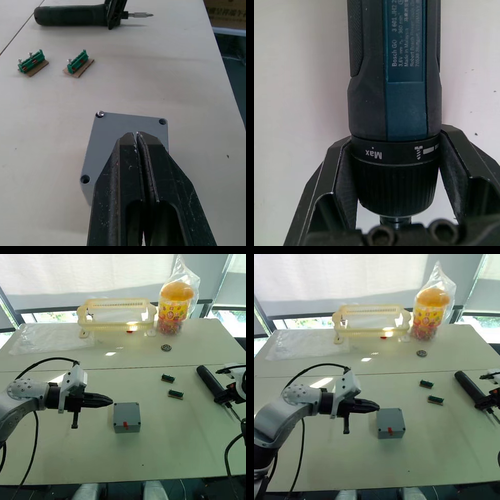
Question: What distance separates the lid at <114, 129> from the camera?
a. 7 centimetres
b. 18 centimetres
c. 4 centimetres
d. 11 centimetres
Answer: b

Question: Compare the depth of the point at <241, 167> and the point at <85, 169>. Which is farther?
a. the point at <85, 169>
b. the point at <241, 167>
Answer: b

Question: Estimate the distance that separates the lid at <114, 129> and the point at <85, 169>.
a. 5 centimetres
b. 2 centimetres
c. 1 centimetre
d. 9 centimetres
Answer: a

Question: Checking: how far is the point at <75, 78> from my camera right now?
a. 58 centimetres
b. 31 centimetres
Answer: b

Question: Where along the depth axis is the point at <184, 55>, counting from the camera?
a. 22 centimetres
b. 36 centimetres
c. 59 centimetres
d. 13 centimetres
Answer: b

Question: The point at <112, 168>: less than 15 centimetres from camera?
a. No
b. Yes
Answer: b

